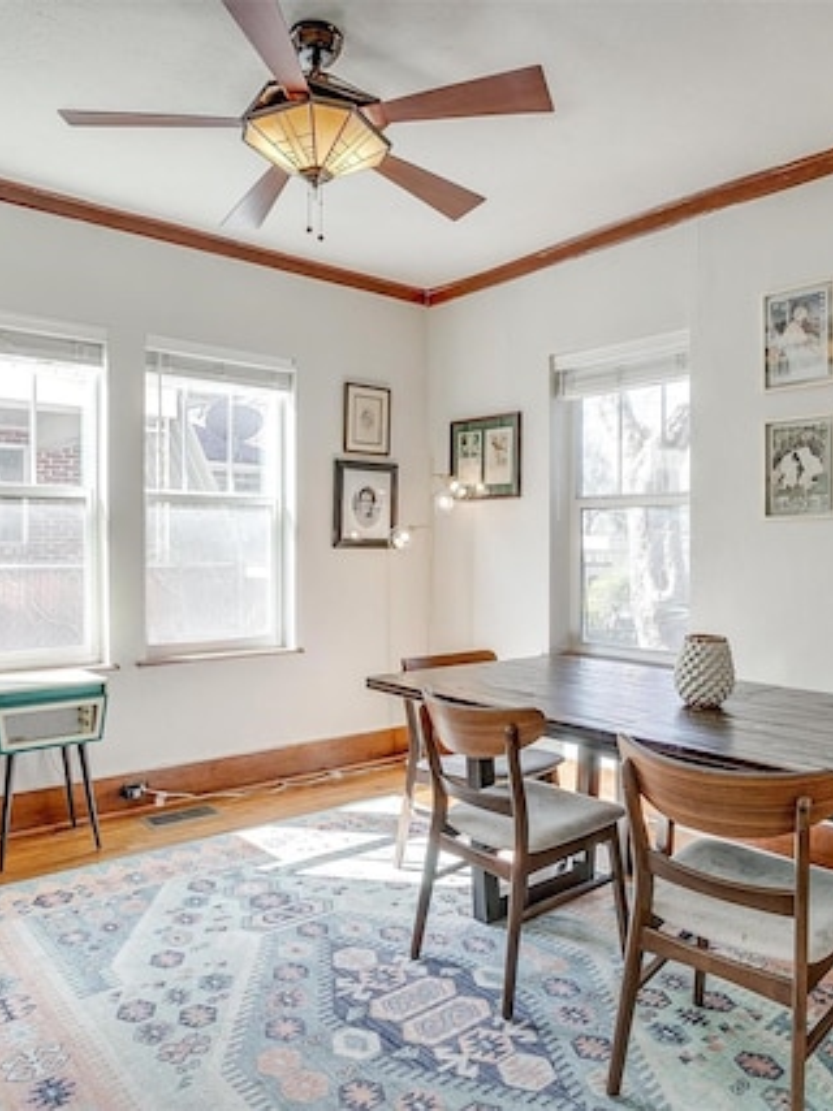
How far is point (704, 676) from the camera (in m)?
2.355
